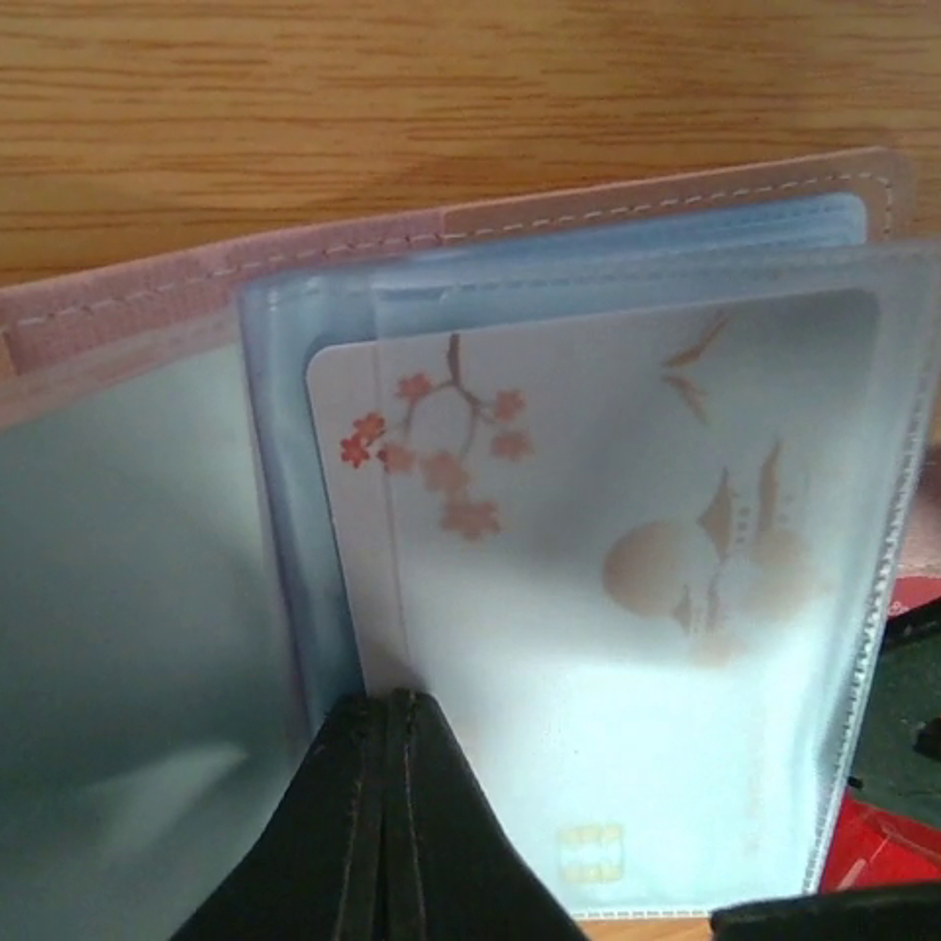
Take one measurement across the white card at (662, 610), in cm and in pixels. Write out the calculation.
Physical span ≈ 5.7 cm
Endpoints: (357, 639), (867, 592)
Apparent span = sqrt((867 - 357)^2 + (639 - 592)^2) = 512 px
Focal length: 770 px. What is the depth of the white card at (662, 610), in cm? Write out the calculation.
Depth = focal length * physical span / apparent span = 770 * 5.7 / 512 = 8.6 cm
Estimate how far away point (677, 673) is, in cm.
8.9
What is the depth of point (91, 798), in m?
0.089
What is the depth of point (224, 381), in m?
0.076
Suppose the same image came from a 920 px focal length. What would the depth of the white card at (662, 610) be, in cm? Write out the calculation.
Depth = focal length * physical span / apparent span = 920 * 5.7 / 512 = 10.2 cm
